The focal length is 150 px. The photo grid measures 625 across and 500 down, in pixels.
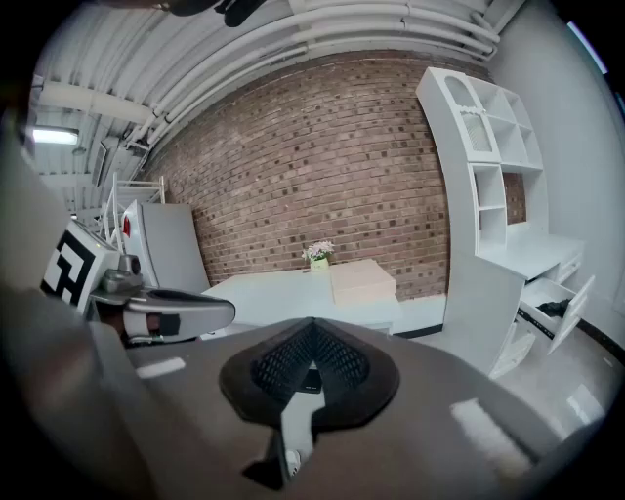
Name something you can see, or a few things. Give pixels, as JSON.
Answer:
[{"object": "strip light", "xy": [54, 136]}]

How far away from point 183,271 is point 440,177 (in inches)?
85.53

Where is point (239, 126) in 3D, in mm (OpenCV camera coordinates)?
(-643, -1035, 970)

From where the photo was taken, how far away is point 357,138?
0.840 meters

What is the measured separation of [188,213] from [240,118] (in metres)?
0.990

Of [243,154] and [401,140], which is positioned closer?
[401,140]

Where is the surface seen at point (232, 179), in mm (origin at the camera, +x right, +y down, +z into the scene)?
(-685, -568, 1075)

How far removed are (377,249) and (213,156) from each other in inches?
63.47

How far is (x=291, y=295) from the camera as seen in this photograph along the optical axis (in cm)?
69.3

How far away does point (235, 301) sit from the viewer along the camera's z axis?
721 mm

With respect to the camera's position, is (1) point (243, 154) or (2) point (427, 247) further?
(1) point (243, 154)

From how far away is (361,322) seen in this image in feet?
1.370

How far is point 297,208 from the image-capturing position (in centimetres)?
101.8

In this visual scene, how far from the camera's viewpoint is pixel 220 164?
1.074 meters

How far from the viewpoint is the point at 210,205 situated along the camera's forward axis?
3.842 ft

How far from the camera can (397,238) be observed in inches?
36.30

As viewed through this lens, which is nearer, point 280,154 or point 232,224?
point 280,154

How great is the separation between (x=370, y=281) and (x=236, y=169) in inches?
49.91
